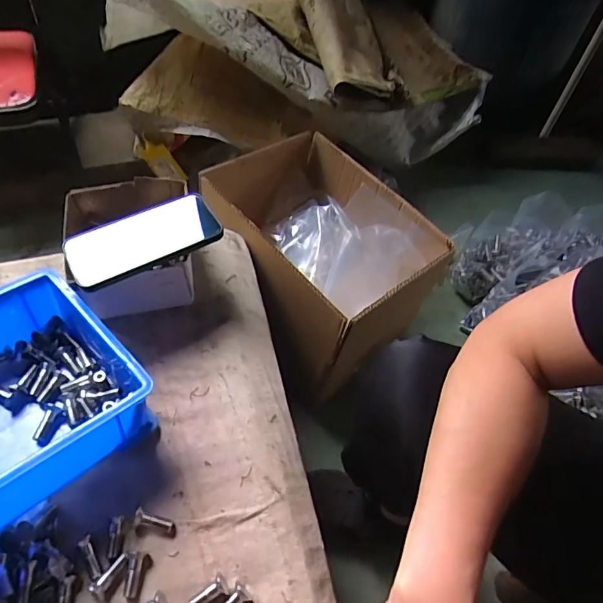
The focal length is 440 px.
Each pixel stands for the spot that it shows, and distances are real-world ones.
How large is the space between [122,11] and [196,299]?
64.4cm

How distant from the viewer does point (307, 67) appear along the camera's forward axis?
921 millimetres

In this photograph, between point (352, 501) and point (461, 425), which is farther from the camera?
point (352, 501)

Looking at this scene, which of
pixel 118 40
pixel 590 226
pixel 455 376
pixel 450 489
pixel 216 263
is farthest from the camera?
pixel 118 40

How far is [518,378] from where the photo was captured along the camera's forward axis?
32.1 centimetres

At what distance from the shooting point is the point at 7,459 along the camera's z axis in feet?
1.384

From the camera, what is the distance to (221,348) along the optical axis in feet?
1.709

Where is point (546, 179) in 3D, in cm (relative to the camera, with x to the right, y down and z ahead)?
(67.3, -33.6, 121.7)

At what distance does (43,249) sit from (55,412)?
0.617m

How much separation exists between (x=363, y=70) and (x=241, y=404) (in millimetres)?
732

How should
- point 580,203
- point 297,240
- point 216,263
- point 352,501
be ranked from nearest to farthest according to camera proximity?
point 216,263 < point 352,501 < point 297,240 < point 580,203

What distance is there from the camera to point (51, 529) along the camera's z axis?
15.93 inches

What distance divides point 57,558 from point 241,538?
0.160 m

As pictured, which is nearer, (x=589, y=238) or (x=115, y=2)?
(x=115, y=2)

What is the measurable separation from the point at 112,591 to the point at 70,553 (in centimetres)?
5.1

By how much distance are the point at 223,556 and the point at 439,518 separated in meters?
0.211

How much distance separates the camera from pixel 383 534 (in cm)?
63.3

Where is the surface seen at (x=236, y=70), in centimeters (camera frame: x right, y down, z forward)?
(-12.4, -44.0, 84.5)

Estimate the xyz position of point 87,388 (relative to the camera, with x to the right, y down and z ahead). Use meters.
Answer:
(-0.225, 0.091, 0.466)

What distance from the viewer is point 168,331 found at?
532 millimetres

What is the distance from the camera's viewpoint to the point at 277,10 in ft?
3.013

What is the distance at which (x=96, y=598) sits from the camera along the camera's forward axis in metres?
0.382
